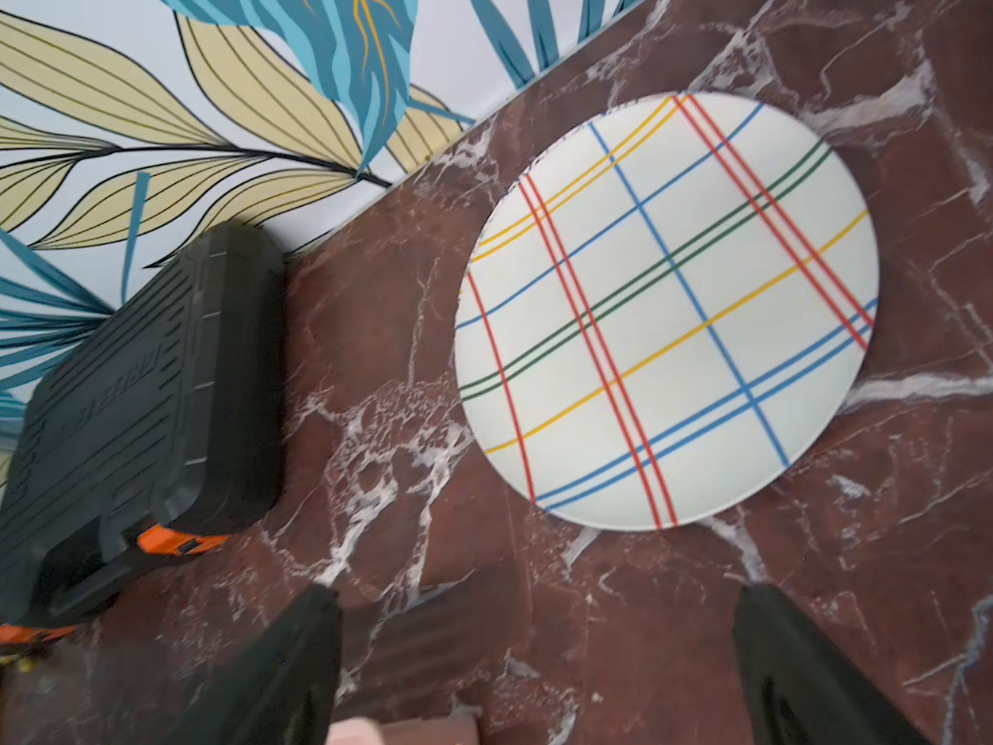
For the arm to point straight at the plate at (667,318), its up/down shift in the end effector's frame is 2.3in down.
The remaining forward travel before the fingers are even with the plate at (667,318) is 8.4in.
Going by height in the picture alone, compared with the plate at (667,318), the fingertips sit lower.
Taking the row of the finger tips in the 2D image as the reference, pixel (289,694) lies below it.
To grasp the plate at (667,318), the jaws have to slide right.
